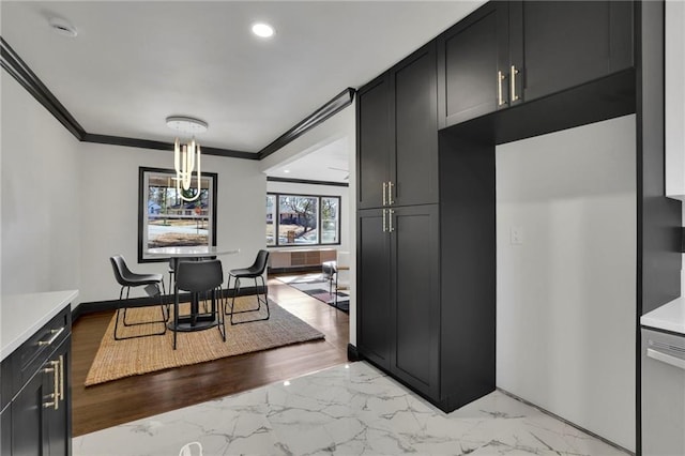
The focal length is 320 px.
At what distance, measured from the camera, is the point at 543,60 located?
154cm

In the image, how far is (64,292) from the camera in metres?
1.56

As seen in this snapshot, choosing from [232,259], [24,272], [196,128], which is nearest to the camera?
[24,272]

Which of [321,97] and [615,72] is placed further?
[321,97]

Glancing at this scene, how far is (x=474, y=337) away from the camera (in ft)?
7.50

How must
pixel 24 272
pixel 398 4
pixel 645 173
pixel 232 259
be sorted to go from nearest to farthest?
1. pixel 645 173
2. pixel 398 4
3. pixel 24 272
4. pixel 232 259

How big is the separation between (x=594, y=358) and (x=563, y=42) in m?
1.70

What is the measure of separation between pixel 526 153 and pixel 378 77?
4.26 ft

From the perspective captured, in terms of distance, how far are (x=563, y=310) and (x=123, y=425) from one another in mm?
2838

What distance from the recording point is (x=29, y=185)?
2.81 metres

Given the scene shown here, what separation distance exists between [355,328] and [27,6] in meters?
3.16

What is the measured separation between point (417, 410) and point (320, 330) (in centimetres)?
186

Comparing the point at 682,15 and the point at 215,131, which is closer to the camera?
the point at 682,15

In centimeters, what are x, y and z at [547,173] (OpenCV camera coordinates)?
(133, -35, 210)

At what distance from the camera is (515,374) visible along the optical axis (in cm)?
230

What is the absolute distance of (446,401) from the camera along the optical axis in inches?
83.5

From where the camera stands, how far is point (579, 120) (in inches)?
72.2

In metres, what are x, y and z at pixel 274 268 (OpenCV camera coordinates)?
(-1.70, 1.01, 8.12)

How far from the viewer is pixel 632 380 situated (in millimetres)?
1718

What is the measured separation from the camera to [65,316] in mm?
1499

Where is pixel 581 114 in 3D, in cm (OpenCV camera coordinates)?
(128, -61, 174)

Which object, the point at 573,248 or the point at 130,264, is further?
the point at 130,264

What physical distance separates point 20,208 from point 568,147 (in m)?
4.08
